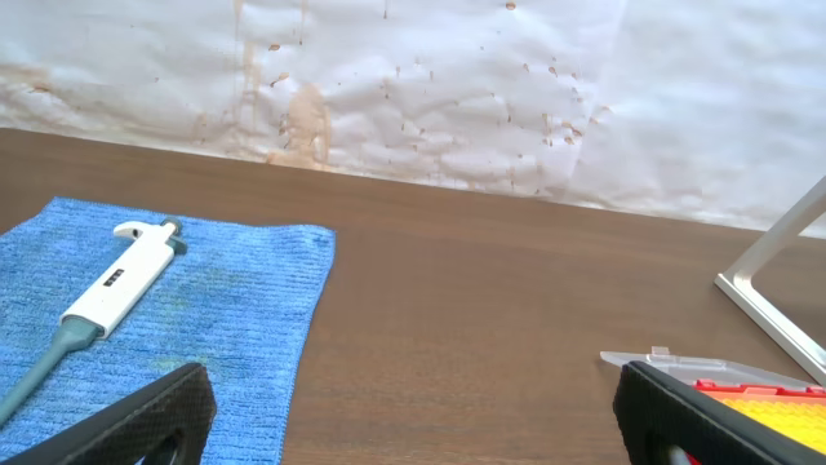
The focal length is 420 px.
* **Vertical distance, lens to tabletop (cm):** 24.9
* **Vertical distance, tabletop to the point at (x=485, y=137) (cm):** 7.7
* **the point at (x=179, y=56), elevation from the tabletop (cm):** 12.6
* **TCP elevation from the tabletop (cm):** 16.9
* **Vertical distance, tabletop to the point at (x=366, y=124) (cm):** 7.1
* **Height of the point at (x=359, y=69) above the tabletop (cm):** 14.3
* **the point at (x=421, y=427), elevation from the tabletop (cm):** 0.0
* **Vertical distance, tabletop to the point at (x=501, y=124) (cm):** 9.9
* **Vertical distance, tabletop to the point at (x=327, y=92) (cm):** 10.8
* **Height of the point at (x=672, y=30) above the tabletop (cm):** 24.8
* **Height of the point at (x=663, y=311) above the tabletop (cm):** 0.0
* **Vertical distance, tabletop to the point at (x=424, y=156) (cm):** 3.6
